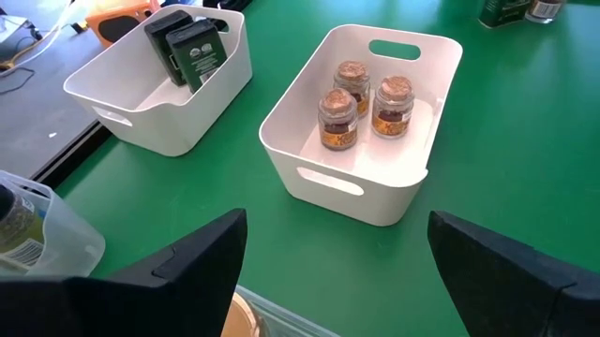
Looking at this photo, is pixel [169, 36] farther from the camera than pixel [0, 154]? Return a boolean.
false
Looking at this photo, is pixel [250, 29] farther from the camera than pixel [577, 66]? Return a boolean.
true
is pixel [176, 201] further away than 40 centimeters from cam
Return a boolean.
false
What's the camera depth reading for pixel [377, 80], in cm?
37.3 centimeters
Find the depth of pixel [246, 136]. In cm, please.
37.3 centimeters
Next, the distance between pixel [250, 29] and pixel [246, 136]. In cm, please.
25.6 centimeters
